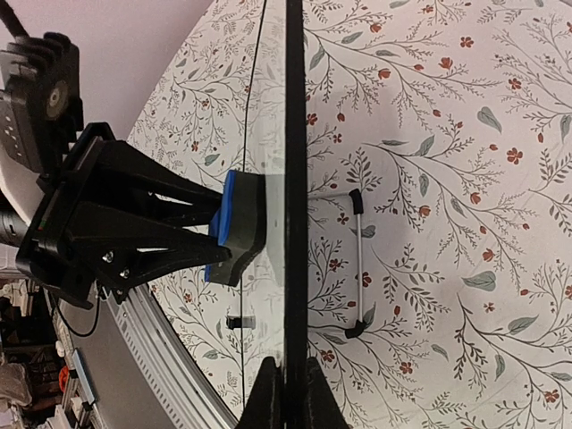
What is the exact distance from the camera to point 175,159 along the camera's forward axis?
490mm

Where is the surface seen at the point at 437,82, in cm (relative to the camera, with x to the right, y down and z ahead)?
(16.3, -14.2, 28.3)

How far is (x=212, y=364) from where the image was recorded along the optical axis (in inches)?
15.56

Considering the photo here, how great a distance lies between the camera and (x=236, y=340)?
14.89 inches

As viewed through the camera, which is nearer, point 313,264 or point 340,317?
point 340,317

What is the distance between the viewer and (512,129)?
238mm

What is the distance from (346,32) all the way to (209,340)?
1.519 feet

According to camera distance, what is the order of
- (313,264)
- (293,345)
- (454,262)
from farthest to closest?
(313,264) > (454,262) > (293,345)

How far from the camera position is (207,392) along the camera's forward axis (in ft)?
1.278

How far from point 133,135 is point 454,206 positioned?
0.610 metres

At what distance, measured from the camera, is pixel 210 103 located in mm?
463

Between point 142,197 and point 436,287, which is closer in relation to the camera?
point 142,197

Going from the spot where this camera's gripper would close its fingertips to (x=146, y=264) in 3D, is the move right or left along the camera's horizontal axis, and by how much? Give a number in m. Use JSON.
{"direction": "left", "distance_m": 0.083}

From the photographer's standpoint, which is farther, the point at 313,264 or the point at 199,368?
the point at 199,368

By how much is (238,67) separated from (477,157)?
14.49 inches

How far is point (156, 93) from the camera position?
1.842ft

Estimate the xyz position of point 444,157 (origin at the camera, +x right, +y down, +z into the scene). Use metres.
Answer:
(0.157, -0.055, 0.274)

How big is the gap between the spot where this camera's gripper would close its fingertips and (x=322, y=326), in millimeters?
240

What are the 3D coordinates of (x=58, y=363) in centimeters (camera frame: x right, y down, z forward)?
(-247.1, 162.0, 236.3)

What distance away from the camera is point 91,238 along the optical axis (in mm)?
121

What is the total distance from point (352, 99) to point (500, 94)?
17.0 centimetres

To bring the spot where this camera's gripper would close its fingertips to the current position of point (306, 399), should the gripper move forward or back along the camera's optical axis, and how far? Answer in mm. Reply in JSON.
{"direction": "back", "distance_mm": 24}

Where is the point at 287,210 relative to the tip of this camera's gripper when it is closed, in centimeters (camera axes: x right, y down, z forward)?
(-0.1, -5.3, -1.6)

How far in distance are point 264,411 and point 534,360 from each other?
0.955 ft

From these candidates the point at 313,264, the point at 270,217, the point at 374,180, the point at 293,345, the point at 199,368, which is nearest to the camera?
the point at 293,345

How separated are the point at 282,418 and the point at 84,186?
0.141m

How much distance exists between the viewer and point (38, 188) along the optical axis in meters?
0.127
